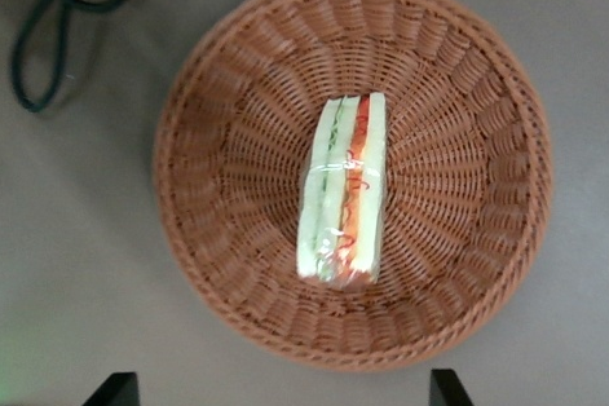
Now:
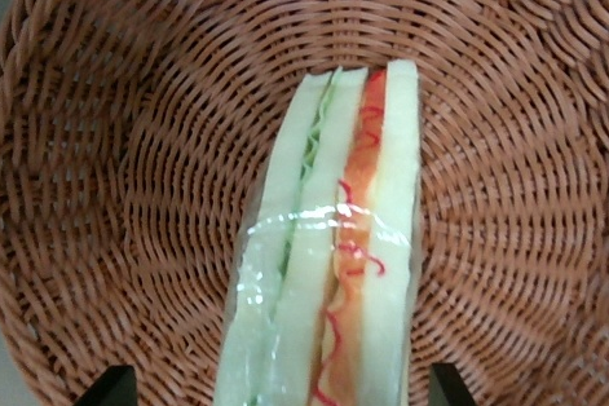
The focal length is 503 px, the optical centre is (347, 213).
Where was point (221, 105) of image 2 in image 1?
[281, 115]
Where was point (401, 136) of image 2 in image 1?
[376, 129]
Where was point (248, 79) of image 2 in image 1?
[296, 102]
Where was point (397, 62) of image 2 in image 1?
[375, 93]
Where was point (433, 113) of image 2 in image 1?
[394, 118]
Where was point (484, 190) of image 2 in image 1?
[421, 159]
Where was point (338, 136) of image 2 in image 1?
[346, 130]
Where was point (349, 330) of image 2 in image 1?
[354, 211]
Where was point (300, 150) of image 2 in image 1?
[328, 137]
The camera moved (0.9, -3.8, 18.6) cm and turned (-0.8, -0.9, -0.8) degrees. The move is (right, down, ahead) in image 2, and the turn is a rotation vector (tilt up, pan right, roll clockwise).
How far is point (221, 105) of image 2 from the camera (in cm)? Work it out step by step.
Same point in image 1: (281, 115)
Lens distortion: small
Corrected for the turn = (281, 115) rotated by (0.8, 0.9, 0.8) degrees = (290, 107)
Parallax in x = 290 - 221 = 69 px
Pixels from centre = 290 - 347 = -57 px
Depth = (focal length * move right - pixels from centre * move ahead) / parallax = (503 * 0.9 - (-57) * 18.6) / 69 = (452.7 - (-1060.2)) / 69 = 1512.9 / 69 = 21.9 cm
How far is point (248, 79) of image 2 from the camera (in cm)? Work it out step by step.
Same point in image 1: (296, 102)
Lens distortion: small
Corrected for the turn = (296, 102) rotated by (0.8, 0.9, 0.8) degrees = (305, 94)
Parallax in x = 305 - 248 = 57 px
Pixels from centre = 305 - 347 = -42 px
Depth = (focal length * move right - pixels from centre * move ahead) / parallax = (503 * 0.9 - (-42) * 18.6) / 57 = (452.7 - (-781.2)) / 57 = 1233.9 / 57 = 21.6 cm
